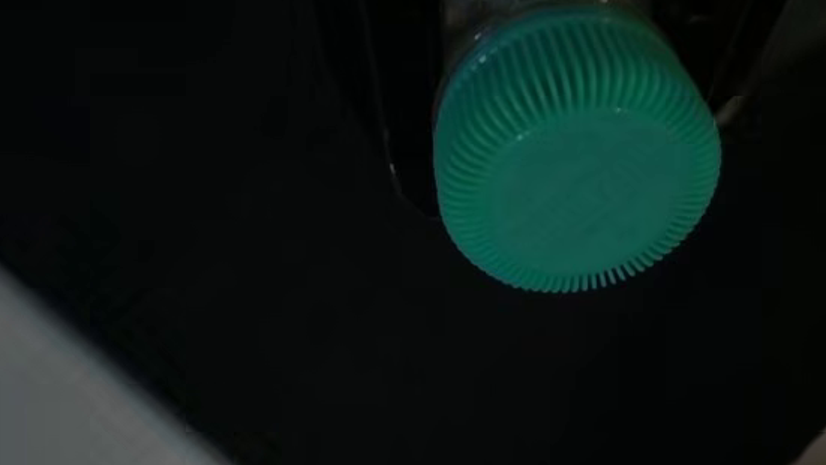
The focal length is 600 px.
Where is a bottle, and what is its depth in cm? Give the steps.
Location: (577, 146)
Endpoints: (438, 98), (700, 98)
Size in the image = 700 - 438 = 262 px
Actual size ≈ 3.0 cm
Distance = focal length * actual size / size in the image = 600 * 3.0 / 262 = 6.9 cm
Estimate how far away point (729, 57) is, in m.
0.08
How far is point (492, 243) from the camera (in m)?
0.07
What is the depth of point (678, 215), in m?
0.08
